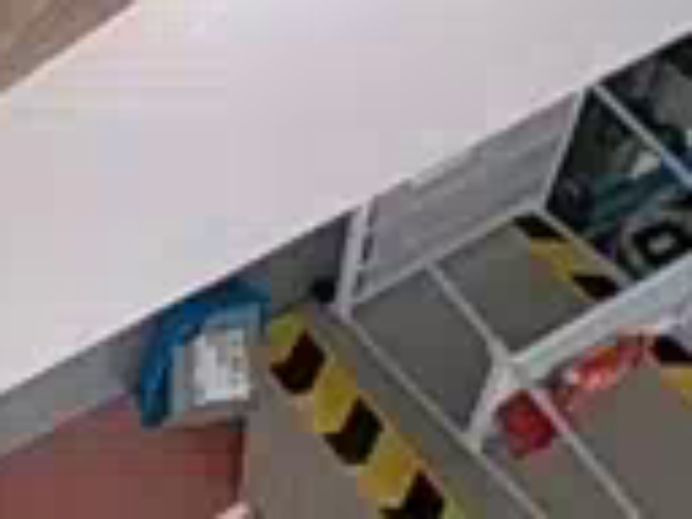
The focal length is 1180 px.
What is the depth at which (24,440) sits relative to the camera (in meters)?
2.240

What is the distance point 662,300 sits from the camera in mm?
2299

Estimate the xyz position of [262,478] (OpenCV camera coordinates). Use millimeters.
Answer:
(-211, 529, 2860)

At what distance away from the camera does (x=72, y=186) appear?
0.471m

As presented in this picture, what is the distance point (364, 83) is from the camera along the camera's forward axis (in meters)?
0.558

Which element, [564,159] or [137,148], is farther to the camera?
[564,159]

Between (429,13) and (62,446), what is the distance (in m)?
1.962

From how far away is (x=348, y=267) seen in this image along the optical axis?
2388 mm

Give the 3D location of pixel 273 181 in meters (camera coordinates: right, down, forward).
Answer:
(-0.037, -0.037, 0.564)

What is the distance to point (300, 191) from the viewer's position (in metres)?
0.586

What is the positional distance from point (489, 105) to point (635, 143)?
2320 millimetres

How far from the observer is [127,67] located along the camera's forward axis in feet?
1.454

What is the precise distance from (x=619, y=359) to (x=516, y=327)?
0.292m

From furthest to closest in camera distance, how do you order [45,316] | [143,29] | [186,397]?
[186,397], [45,316], [143,29]

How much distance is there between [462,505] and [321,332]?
451 mm

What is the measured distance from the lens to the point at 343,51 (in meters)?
0.527

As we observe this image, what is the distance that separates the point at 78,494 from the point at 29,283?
7.114 ft

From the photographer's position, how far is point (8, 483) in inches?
91.22

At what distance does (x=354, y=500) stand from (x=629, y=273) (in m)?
0.820

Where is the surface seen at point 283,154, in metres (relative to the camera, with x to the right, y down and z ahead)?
(-0.031, -0.049, 0.553)

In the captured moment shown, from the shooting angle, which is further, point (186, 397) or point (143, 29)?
point (186, 397)

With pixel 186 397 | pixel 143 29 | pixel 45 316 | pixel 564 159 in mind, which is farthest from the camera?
pixel 564 159
